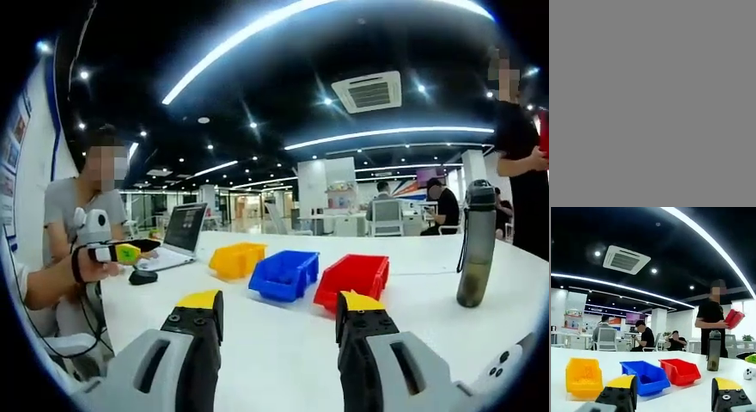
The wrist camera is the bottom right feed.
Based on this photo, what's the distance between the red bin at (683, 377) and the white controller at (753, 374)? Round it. 14 inches
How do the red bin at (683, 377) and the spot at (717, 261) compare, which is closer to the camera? the red bin at (683, 377)
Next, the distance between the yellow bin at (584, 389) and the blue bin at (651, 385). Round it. 8 inches
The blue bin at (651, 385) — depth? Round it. 12 inches
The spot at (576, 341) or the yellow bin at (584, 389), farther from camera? the spot at (576, 341)
